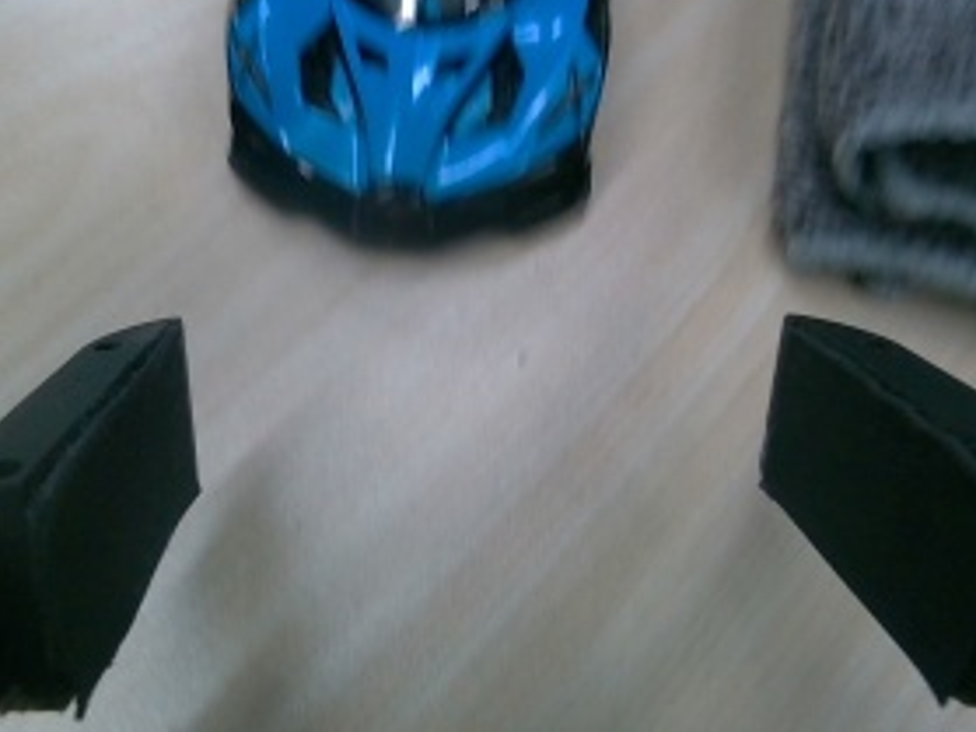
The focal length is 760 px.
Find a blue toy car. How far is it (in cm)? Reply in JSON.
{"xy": [418, 36], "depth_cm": 13.4}
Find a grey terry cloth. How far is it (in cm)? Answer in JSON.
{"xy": [963, 155], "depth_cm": 11.8}
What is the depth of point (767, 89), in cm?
16.1
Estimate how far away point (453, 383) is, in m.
0.131
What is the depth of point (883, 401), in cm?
7.3
